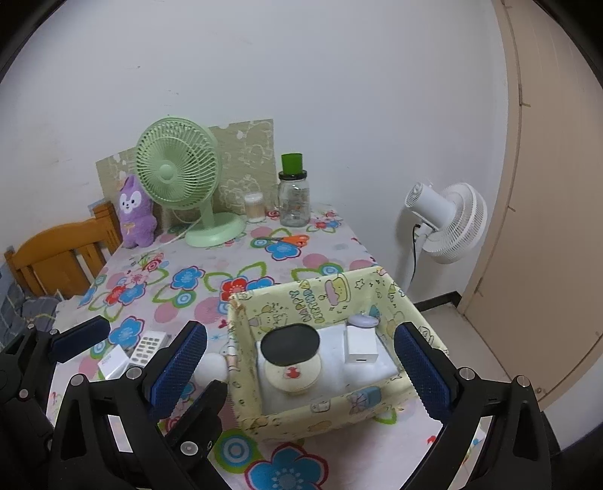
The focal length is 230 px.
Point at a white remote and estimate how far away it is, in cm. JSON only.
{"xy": [149, 349], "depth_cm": 27.0}
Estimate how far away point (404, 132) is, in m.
0.638
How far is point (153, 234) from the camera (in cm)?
62.8
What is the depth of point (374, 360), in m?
0.259
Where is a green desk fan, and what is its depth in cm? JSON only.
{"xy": [179, 177], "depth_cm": 40.6}
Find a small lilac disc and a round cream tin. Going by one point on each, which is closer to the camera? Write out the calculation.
Small lilac disc: pixel (363, 320), depth ≈ 28.2 cm
Round cream tin: pixel (293, 373), depth ≈ 25.3 cm
Compare the depths: 25.3 < 28.2
Closer: round cream tin
